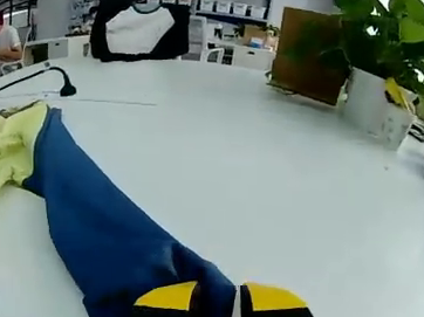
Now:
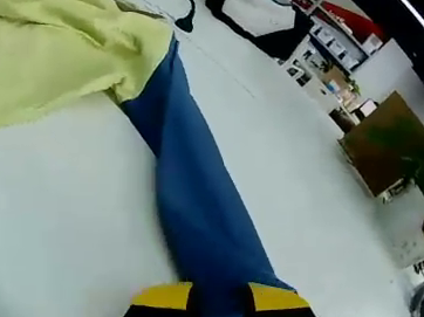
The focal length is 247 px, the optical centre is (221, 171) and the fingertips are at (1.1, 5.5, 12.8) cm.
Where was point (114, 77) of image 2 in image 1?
[4, 173]
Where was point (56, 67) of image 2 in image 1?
out of view
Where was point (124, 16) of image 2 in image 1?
[7, 123]
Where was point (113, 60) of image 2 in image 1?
[7, 160]
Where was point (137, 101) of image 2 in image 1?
[32, 176]
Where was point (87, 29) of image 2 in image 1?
out of view
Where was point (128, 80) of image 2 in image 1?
[17, 167]
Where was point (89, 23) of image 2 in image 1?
out of view
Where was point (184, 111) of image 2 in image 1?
[62, 162]
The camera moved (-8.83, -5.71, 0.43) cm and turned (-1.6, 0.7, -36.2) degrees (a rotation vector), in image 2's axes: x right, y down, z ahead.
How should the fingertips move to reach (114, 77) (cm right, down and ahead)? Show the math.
In image 1: (4, 173)
Lens distortion: too large to triangulate
Depth by eye ≈ 17.6 cm
Right of the camera ≈ -8.7 cm
Down from the camera ≈ -7.6 cm
From the fingertips = (right, down, depth) − fingertips = (-8.7, -7.6, 17.6) − (1.1, 5.5, 12.8) = (-9.8, -13.1, 4.8) cm
Between the fingers? no
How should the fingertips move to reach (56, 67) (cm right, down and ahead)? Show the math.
In image 1: out of view, so can't triangulate
Depth by eye ≈ 14.5 cm
Right of the camera ≈ -12.6 cm
Down from the camera ≈ -8.0 cm
From the fingertips = (right, down, depth) − fingertips = (-12.6, -8.0, 14.5) − (1.1, 5.5, 12.8) = (-13.7, -13.5, 1.7) cm
Between the fingers? no
